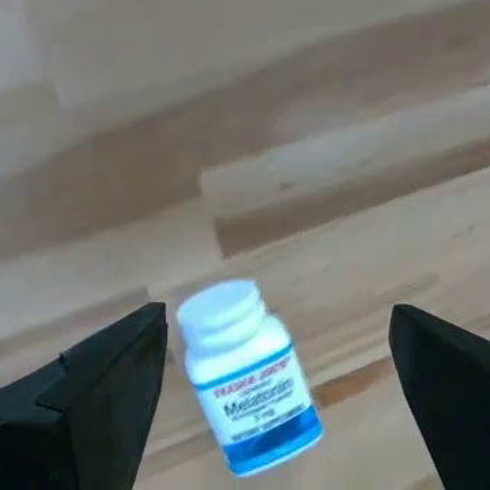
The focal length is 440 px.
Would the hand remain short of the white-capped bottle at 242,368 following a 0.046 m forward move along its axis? yes
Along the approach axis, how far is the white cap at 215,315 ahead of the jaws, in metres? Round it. The fingertips would draw even with the white cap at 215,315 after a forward move of 0.08 m.
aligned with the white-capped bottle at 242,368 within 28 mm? no
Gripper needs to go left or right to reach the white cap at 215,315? Compared with the jaws, the white cap at 215,315 is off to the left.
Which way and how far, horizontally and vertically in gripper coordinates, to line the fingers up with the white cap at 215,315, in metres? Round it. The sideways and vertical offset from the gripper's axis to the white cap at 215,315 is 0.03 m left and 0.04 m down.
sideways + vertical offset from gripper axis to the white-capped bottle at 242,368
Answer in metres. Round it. The sideways and vertical offset from the gripper's axis to the white-capped bottle at 242,368 is 0.01 m left and 0.06 m down.
